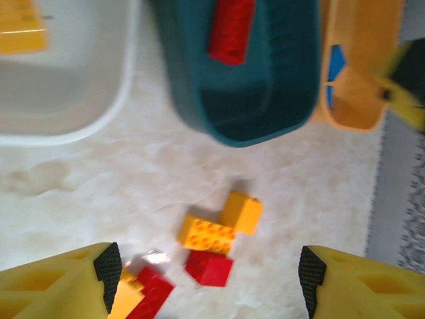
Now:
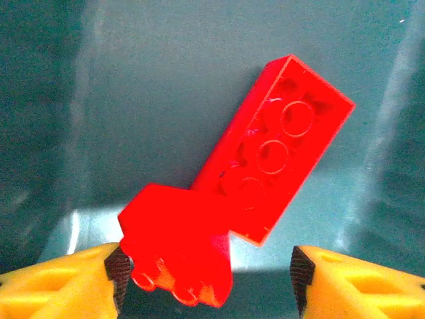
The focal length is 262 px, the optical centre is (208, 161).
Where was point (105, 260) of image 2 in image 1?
on the gripper
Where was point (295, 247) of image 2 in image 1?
on the gripper
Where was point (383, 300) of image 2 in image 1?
on the gripper
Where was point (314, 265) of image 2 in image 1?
on the gripper
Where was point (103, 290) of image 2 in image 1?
on the gripper
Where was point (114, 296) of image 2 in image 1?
on the gripper
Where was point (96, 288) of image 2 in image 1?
on the gripper
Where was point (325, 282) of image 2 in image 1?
on the gripper
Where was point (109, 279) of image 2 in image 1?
on the gripper
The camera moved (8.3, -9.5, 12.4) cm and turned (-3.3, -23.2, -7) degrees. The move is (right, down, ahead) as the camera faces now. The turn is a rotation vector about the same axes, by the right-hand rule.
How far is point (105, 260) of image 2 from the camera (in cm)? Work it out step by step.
In image 1: it moves with the camera, so can't triangulate
Depth: about 7.5 cm
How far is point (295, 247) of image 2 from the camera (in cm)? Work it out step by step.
In image 1: it moves with the camera, so can't triangulate
Depth: about 9.2 cm
